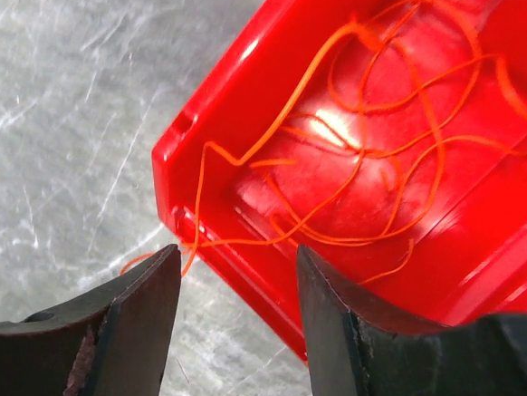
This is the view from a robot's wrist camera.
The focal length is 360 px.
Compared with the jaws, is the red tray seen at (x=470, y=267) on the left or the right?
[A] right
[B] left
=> [A] right
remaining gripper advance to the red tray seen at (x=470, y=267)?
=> 0.010 meters
